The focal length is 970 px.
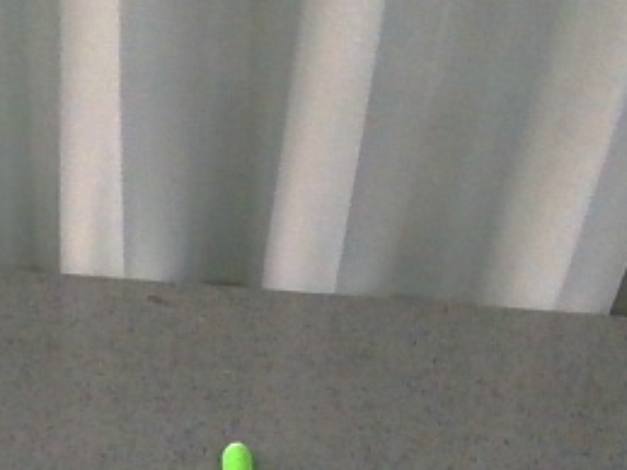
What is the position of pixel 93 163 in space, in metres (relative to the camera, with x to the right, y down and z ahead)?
(-0.145, -0.048, 0.632)

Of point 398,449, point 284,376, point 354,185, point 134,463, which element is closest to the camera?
point 134,463

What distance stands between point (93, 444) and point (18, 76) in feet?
0.862

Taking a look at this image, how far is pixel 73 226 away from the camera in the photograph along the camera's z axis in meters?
0.662

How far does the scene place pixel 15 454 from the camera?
490mm

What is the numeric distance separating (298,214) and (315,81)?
0.093 meters

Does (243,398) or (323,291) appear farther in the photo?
(323,291)

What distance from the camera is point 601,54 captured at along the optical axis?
2.080ft

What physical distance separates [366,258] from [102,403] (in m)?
0.226

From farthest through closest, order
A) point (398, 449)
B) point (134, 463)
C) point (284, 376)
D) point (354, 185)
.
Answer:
point (354, 185)
point (284, 376)
point (398, 449)
point (134, 463)

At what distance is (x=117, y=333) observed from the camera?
0.612 metres

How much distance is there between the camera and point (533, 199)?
2.272ft

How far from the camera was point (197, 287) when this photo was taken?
0.678 meters

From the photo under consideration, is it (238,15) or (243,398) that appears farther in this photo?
(238,15)

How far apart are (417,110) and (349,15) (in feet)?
0.280

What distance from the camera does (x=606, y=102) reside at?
25.28 inches

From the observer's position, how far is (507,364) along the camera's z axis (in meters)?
0.640

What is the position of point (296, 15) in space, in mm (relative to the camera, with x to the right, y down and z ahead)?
(-12, -134, 616)

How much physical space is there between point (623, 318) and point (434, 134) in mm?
191

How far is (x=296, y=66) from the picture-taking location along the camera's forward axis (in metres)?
0.627

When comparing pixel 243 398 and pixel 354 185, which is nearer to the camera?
pixel 243 398

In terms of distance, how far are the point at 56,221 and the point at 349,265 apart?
8.14 inches

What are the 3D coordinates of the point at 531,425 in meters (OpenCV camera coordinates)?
(0.124, 0.111, 0.583)
